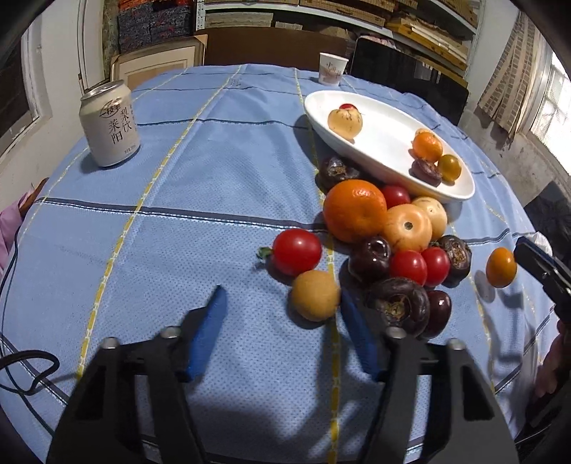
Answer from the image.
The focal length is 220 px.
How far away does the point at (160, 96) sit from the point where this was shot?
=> 306 millimetres
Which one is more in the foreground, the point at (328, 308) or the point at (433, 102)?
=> the point at (328, 308)
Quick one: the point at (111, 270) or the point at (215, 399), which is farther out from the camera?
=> the point at (111, 270)
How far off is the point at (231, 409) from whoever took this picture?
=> 85 millimetres
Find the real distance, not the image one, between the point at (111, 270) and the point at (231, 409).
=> 120 millimetres
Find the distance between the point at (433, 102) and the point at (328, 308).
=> 1754 millimetres
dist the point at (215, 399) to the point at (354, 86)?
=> 674 millimetres
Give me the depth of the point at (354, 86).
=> 480 millimetres
